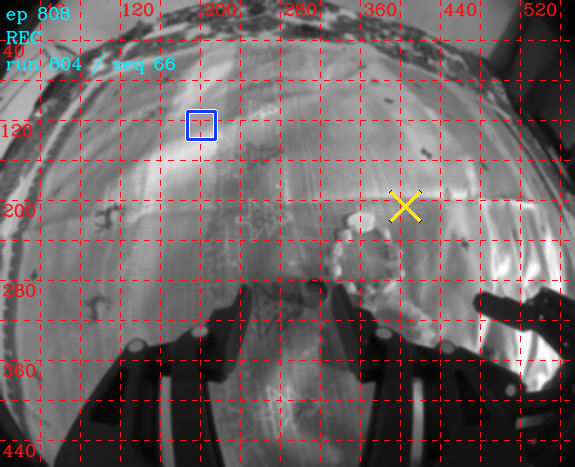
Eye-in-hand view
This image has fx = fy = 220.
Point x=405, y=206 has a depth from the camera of 7 inches.
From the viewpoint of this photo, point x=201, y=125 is 8 inches away.
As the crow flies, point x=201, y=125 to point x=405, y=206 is 9 inches.
